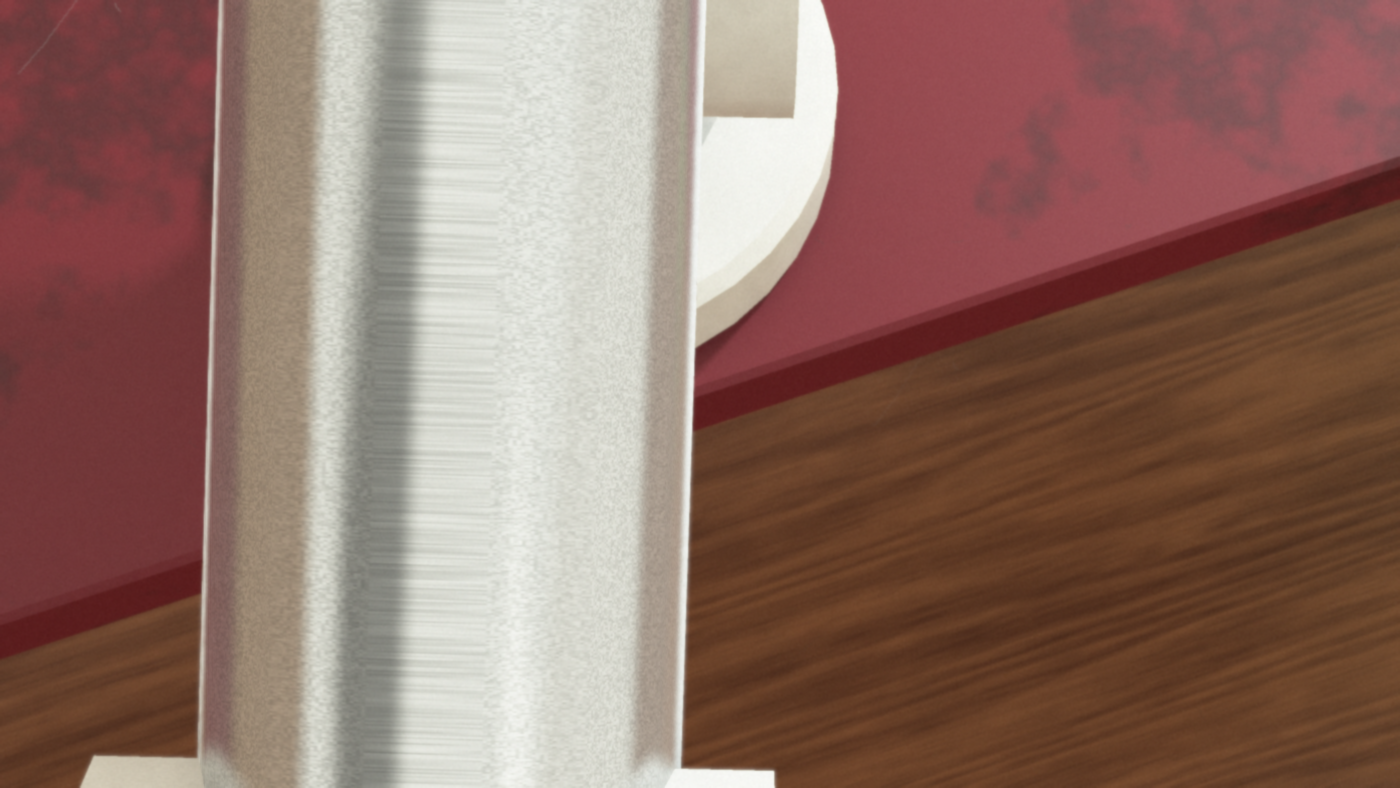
Q: Is distance camera to point (x=288, y=451) smaller than 97 centimeters?
A: Yes
Q: Please tell me whether point (x=155, y=235) or point (x=646, y=284) is farther from the camera.
A: point (x=155, y=235)
Q: Is it point (x=825, y=106) or point (x=958, y=638) that's farther from the camera?
A: point (x=958, y=638)
Q: What depth does the camera see point (x=923, y=428) at? (Unit: cm)
A: 174.9
Q: Find the distance between point (x=191, y=525) and the camera. (Unit: cm)
A: 86.3
Q: Measure point (x=923, y=428) to point (x=288, y=451), straight line. (Unit: cm)
A: 121.7
